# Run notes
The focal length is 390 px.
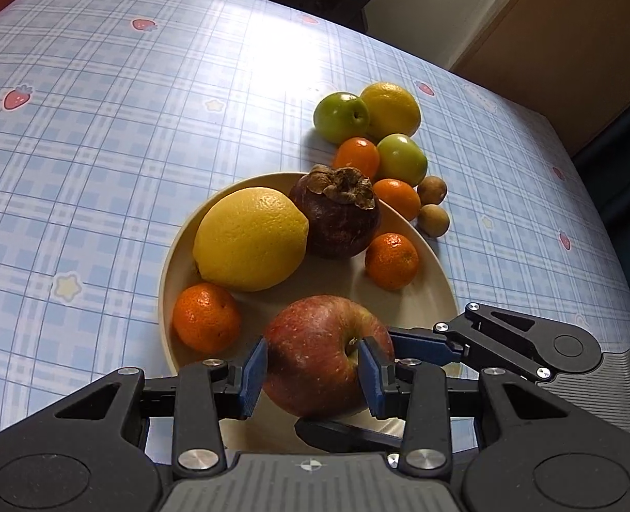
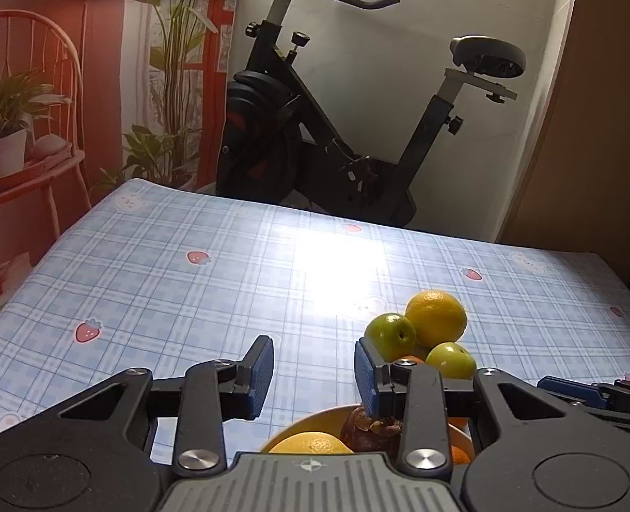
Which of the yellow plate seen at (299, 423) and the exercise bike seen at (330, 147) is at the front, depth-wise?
the yellow plate

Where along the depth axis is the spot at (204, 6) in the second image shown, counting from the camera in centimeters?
88.0 centimetres

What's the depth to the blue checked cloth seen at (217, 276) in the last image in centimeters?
40.4 centimetres

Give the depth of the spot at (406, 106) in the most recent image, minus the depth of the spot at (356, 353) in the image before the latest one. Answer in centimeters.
116.3 centimetres

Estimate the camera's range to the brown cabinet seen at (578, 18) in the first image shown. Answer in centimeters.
47.3 centimetres

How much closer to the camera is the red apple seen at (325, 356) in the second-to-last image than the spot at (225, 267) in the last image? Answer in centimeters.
28.1 centimetres

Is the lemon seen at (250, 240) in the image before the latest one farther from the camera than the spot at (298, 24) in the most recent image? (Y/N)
N

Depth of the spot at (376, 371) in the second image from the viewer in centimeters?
10.9 centimetres

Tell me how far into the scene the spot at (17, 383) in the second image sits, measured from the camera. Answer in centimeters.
23.7 centimetres

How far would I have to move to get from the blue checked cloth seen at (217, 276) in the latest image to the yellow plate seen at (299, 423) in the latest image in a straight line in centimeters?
20.6 centimetres

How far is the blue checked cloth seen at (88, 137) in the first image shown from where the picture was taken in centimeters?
23.0 centimetres

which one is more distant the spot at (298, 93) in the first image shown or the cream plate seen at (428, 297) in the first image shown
the spot at (298, 93) in the first image shown

